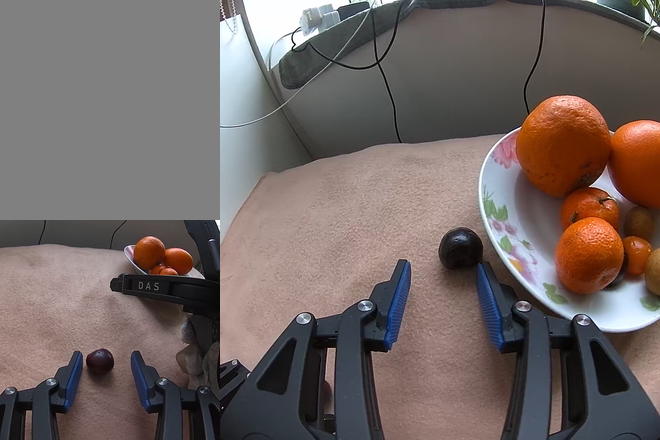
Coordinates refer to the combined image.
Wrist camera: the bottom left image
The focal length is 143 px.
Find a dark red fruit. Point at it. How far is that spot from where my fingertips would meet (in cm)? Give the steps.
Where the fingertips would meet: at (106, 355), depth ~ 13.1 cm
Dark red fruit: at (100, 361), depth ~ 11.5 cm
Ahead = object depth - fingertip depth = 11.5 - 13.1 = -1.6 cm
Right of the fingertips ~ -0.6 cm
Down from the fingertips ~ 0.1 cm
Distance = sqrt(ahead**2 + right**2 + down**2) = sqrt((-1.6)**2 + (-0.6)**2 + 0.1**2) = 1.7 cm
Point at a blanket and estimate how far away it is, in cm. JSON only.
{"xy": [17, 303], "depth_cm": 14.5}
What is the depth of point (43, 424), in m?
0.05
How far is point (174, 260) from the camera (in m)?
0.26
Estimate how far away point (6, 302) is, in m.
0.14
